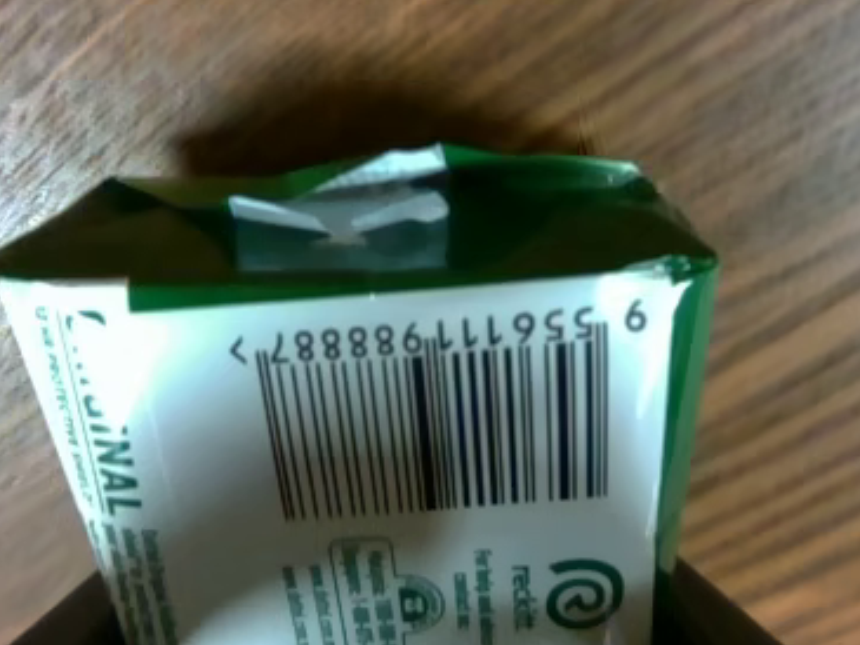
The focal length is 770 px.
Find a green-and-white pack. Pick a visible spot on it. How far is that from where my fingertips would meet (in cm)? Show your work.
Where the fingertips would meet: at (417, 556), depth: about 9.5 cm
Green-and-white pack: at (366, 351), depth: about 5.4 cm
Forward = object depth - fingertip depth = 5.4 - 9.5 = -4.1 cm
Right of the fingertips: about -0.4 cm
Down from the fingertips: about -2.9 cm
Total distance = sqrt(forward^2 + right^2 + down^2) = sqrt((-4.1)^2 + (-0.4)^2 + (-2.9)^2) = 5.0 cm
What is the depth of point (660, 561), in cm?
6.3
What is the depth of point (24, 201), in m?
0.09
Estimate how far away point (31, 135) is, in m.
0.08
